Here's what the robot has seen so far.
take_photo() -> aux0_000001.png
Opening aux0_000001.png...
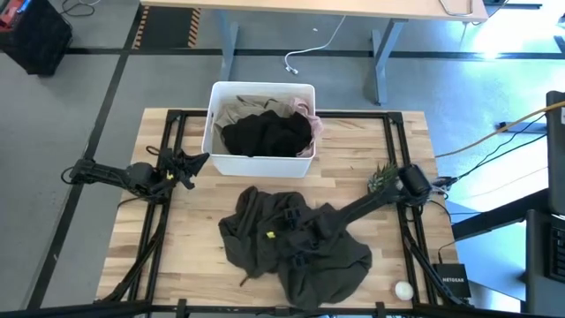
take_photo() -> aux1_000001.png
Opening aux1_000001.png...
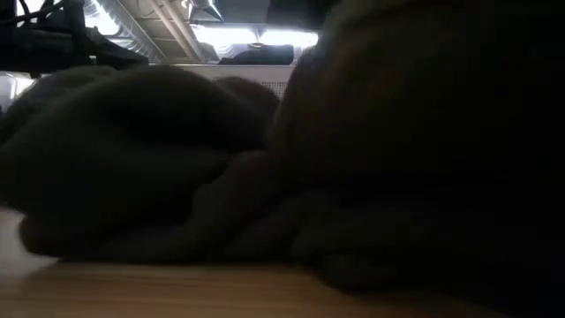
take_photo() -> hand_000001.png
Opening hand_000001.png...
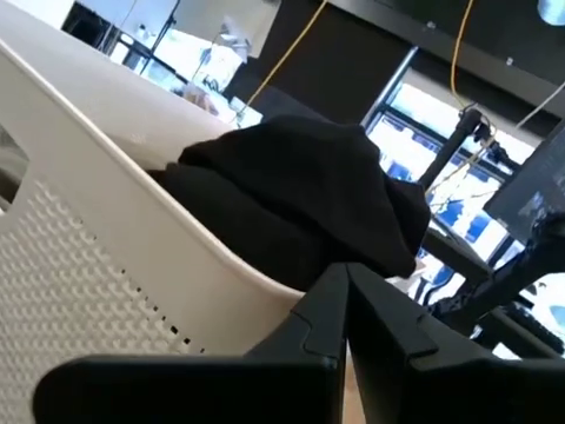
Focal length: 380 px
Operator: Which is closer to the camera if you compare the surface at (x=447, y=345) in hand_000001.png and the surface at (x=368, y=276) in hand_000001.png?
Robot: The surface at (x=447, y=345) in hand_000001.png.
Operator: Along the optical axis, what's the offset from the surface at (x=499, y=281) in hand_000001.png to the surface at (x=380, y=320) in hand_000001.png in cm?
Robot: Close to -55.5 centimetres.
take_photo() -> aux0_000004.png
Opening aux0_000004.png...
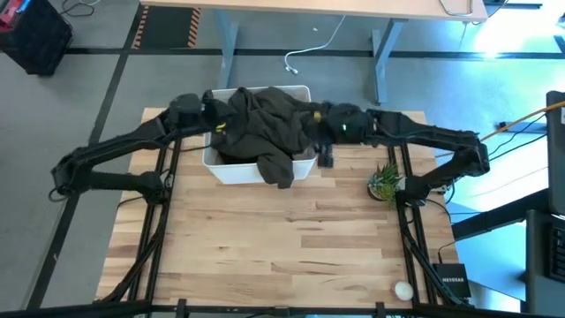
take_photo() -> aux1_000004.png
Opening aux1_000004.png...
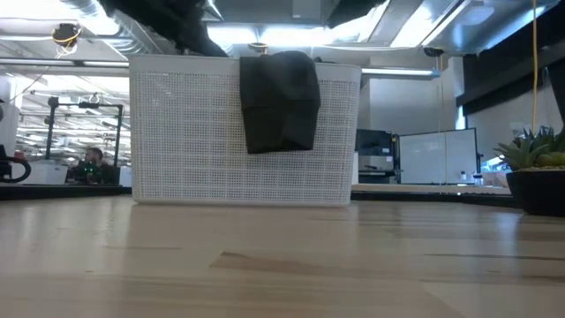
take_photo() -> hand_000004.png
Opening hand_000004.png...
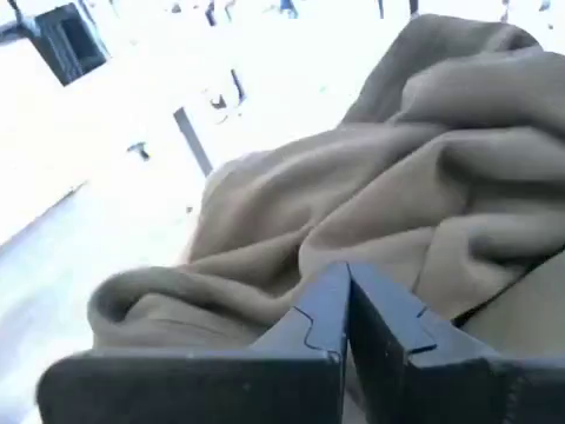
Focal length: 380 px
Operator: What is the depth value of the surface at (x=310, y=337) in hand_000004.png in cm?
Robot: 6.4 centimetres.
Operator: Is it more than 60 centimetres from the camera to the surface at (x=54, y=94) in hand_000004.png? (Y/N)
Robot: Y.
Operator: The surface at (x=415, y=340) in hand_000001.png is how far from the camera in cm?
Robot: The depth is 6.1 centimetres.
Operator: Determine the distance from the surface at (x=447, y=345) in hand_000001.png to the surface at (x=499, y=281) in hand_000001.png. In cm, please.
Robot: Straight line: 66.8 centimetres.
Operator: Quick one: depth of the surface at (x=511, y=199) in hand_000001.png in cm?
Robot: It's 98.6 centimetres away.
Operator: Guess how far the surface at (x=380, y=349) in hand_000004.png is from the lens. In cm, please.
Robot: The depth is 6.9 centimetres.
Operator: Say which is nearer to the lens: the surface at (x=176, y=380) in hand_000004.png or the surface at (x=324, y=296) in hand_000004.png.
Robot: Pretty sure it's the surface at (x=176, y=380) in hand_000004.png.
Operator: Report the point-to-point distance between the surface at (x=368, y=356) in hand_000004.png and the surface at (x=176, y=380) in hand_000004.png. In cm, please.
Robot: About 5.3 centimetres.
